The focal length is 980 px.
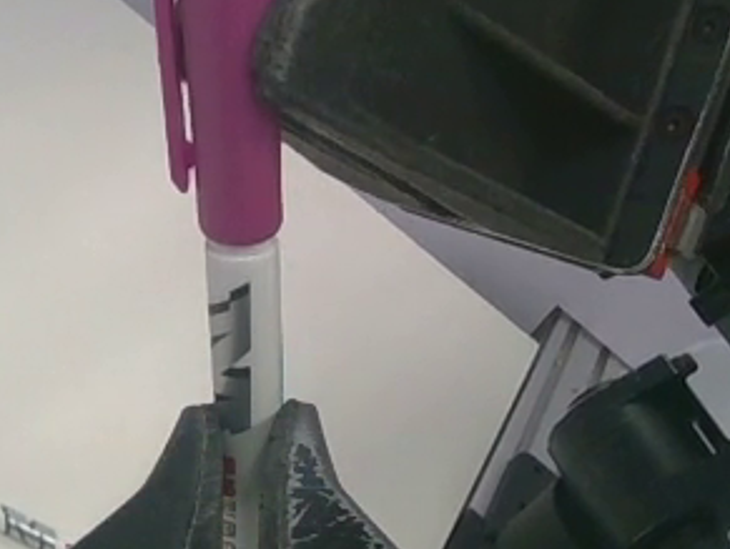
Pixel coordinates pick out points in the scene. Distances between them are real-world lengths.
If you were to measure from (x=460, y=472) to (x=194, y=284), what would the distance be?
191 mm

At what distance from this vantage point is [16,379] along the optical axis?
0.437 metres

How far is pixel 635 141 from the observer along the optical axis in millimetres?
170

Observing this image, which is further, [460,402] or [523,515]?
[460,402]

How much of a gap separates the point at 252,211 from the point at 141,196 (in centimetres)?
48.3

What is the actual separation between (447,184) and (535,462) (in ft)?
1.631

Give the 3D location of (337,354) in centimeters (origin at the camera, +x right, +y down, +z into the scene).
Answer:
(-1.7, 4.8, 59.1)

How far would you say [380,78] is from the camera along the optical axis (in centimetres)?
12.8

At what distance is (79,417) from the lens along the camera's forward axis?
17.45 inches

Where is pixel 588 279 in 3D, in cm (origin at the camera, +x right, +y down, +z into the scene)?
(17.1, 0.3, 76.5)

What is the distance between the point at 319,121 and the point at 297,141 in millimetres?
21

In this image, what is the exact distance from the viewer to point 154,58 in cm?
71.7

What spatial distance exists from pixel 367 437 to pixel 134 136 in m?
0.250

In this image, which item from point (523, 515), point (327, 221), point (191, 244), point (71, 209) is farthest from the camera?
point (327, 221)

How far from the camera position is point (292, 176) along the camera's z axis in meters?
0.712

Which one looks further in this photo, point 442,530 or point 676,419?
point 442,530

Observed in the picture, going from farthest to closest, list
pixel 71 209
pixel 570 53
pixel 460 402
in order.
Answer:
pixel 460 402 > pixel 71 209 > pixel 570 53

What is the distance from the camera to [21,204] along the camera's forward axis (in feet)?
1.715

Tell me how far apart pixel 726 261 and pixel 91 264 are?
0.343 m

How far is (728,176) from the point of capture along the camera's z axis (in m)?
0.185

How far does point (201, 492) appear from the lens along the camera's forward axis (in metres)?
0.107

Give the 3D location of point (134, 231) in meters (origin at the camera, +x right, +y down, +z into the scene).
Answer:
(-0.135, -0.025, 0.563)

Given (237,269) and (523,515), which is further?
(523,515)
